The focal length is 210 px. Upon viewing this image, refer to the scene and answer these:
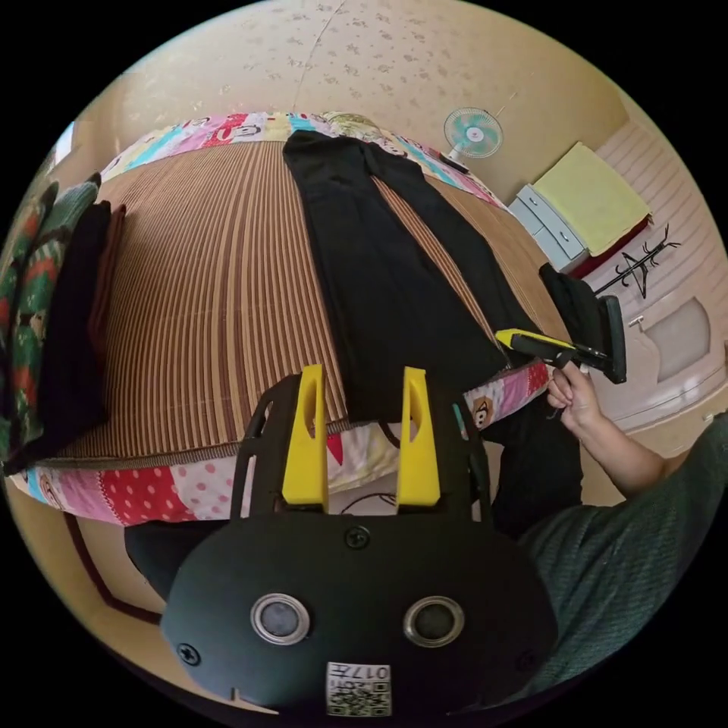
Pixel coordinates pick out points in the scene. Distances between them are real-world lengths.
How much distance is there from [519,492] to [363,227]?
68.5 centimetres

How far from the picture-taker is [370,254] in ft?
1.10

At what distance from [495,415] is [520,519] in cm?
28.4

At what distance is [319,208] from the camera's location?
0.34 metres

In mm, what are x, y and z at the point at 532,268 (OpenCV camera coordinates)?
(715, -443, 694)

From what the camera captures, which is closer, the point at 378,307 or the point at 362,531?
the point at 362,531

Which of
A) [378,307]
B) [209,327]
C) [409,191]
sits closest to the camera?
[209,327]

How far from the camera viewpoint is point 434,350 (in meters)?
0.31

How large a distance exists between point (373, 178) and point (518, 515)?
990 millimetres

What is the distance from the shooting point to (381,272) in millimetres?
327

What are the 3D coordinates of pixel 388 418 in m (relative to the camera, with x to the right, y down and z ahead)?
(0.027, 0.058, 0.259)

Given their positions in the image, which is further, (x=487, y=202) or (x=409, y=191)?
(x=487, y=202)

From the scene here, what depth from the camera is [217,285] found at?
0.23m

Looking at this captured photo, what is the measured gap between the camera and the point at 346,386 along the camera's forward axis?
0.820 ft

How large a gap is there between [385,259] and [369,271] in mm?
50

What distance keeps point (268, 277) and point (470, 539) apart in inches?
12.83

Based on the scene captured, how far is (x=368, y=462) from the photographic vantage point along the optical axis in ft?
0.81

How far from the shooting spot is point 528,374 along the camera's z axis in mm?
419

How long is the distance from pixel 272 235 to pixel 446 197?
2.422 ft

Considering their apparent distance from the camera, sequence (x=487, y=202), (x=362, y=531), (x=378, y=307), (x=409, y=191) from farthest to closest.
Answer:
(x=487, y=202), (x=409, y=191), (x=378, y=307), (x=362, y=531)

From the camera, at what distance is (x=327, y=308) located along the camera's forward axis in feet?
0.91

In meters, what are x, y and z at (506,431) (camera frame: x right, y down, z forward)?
(0.391, 0.171, 0.514)

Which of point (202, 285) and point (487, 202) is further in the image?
point (487, 202)
